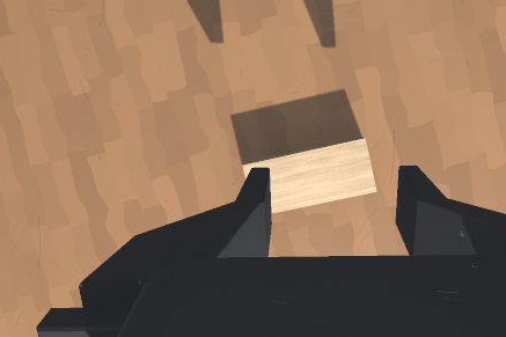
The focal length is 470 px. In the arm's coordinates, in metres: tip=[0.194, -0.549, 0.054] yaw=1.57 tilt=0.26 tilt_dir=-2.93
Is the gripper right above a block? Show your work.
Block: pixel (317, 174)
Spot straight below the gripper: (332, 179)
Offset right in the image ~ -0.005 m
Offset up in the image ~ 0.002 m
Image right, in the arm's axes = (cos(yaw), sin(yaw)) = (cos(1.57), sin(1.57)) = (0.001, 1.000)
Image up, in the arm's axes = (-sin(yaw), cos(yaw)) = (-1.000, 0.001)
Move = offset right * image right + offset up * image up = -0.005 * (0.001, 1.000) + 0.002 * (-1.000, 0.001) = (-0.002, -0.005) m
Target = tip + move = (0.194, -0.549) + (-0.002, -0.005) = (0.192, -0.554) m
Distance to move = sqrt((-0.002)**2 + (-0.005)**2) = 0.005 m
Lined up (within 0.02 m)? 0.005 < 0.02, so yes
